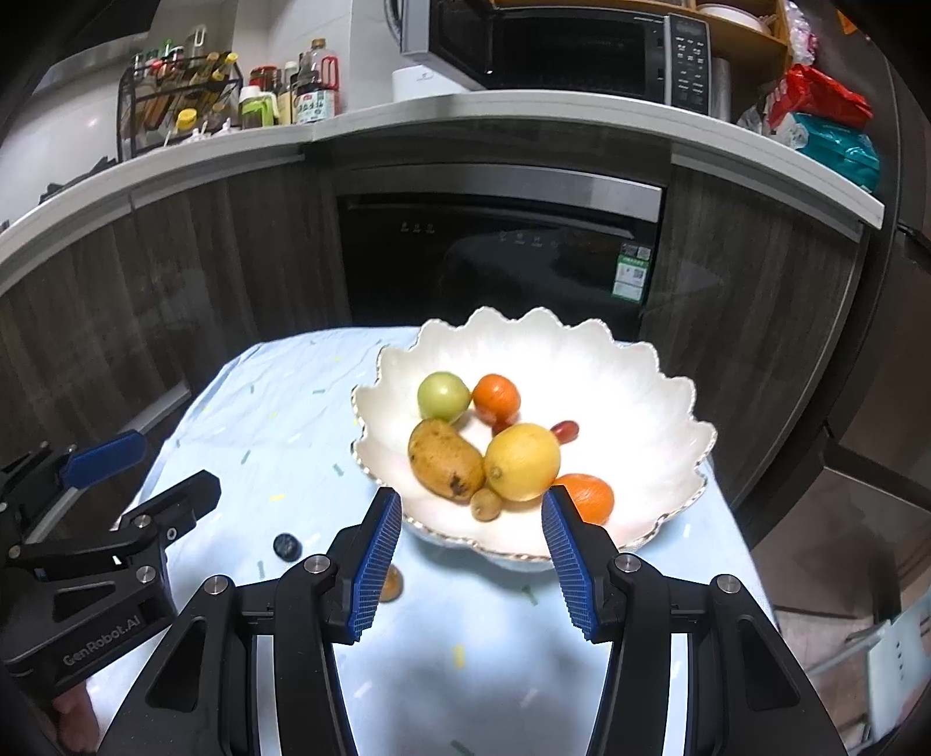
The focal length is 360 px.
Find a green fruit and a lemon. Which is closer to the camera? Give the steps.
Green fruit: at (444, 397), depth ≈ 29.7 cm
Lemon: at (522, 461), depth ≈ 22.9 cm
Compare the depths: 22.9 < 29.7
Closer: lemon
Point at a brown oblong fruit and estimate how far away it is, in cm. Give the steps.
Pixel: (446, 461)
Edge pixels: (422, 486), (465, 439)
Apparent span = √((465 - 422)² + (486 - 439)²) = 64 px
Physical span ≈ 4.6 cm
Distance from the camera = focal length · physical span / apparent span = 360 · 4.6 / 64 = 25.9 cm
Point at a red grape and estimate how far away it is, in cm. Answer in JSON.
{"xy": [566, 431], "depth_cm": 30.4}
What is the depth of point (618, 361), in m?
0.338
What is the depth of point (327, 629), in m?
0.062
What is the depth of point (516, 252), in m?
0.515
